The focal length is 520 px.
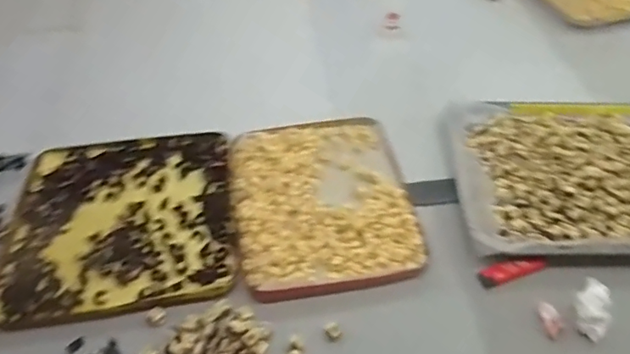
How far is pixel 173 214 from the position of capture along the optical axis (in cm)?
60.7

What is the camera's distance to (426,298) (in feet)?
1.74

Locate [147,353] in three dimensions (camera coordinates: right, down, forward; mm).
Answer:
(-152, 161, 491)

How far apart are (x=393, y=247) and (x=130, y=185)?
12.86 inches

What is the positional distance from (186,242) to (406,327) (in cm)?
25.2

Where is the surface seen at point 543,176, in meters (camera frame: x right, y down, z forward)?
(0.282, -0.001, 0.622)

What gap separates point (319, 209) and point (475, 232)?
0.580ft

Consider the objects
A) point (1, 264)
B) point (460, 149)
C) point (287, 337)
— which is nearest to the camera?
point (287, 337)

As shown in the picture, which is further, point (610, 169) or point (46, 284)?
point (610, 169)

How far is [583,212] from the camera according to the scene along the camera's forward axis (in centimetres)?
58.0

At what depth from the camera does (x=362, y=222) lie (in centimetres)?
58.2

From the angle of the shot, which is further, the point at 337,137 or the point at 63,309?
the point at 337,137

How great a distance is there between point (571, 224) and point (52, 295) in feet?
1.82

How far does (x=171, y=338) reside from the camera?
0.50 meters

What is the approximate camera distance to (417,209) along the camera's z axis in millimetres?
603

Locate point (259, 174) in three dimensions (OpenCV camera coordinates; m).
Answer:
(-0.066, -0.003, 0.636)

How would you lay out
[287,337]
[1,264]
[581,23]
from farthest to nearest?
[581,23], [1,264], [287,337]

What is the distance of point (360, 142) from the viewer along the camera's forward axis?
2.243ft

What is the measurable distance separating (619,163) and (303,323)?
0.44m

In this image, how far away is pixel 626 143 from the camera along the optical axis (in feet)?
2.17

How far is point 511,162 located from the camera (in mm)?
642

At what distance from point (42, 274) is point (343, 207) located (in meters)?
0.33

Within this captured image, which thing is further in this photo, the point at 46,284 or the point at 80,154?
the point at 80,154
